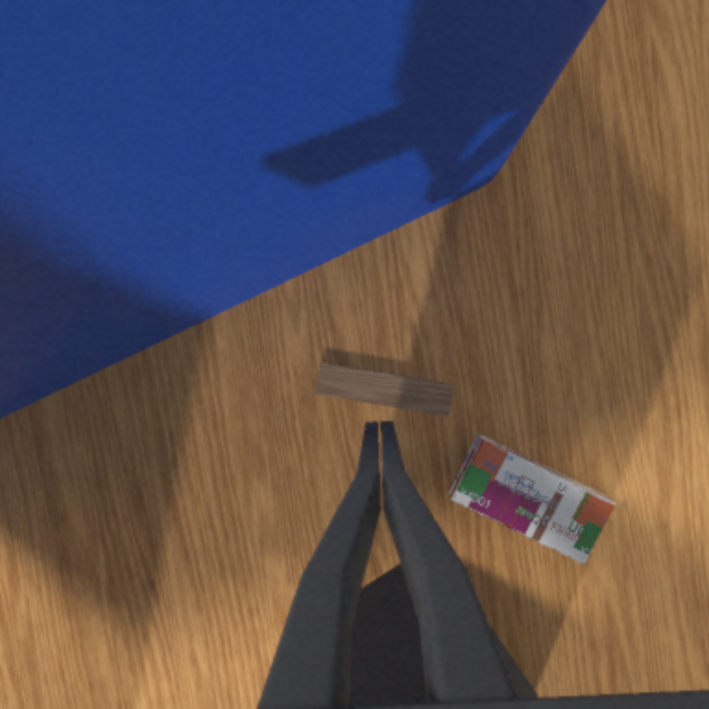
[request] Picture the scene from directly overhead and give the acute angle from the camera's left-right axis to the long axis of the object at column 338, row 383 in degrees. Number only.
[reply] 9
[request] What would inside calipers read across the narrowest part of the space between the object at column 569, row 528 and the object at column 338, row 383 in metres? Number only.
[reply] 0.016
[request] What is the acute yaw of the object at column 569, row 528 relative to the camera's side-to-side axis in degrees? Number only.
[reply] 26
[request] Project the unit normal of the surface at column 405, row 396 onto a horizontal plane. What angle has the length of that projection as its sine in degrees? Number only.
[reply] 0
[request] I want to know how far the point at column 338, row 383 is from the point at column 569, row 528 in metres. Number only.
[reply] 0.121
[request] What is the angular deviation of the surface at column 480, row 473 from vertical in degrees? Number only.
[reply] 89
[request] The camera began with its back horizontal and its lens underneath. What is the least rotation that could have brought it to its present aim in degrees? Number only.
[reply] 7
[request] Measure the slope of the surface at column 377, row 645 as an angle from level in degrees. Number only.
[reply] 90
